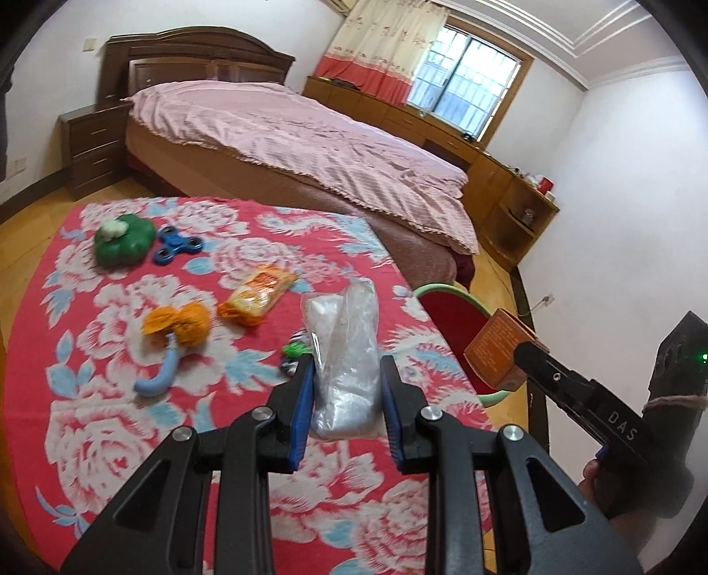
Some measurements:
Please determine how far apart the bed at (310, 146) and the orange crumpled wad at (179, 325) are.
940 mm
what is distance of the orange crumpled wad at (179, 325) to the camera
204 mm
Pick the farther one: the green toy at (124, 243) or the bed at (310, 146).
the bed
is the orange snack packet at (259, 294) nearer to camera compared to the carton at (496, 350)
no
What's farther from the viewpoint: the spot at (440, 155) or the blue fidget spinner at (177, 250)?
the spot at (440, 155)
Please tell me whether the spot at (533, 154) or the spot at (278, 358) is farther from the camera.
the spot at (533, 154)
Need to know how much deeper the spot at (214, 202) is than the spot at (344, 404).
301 mm
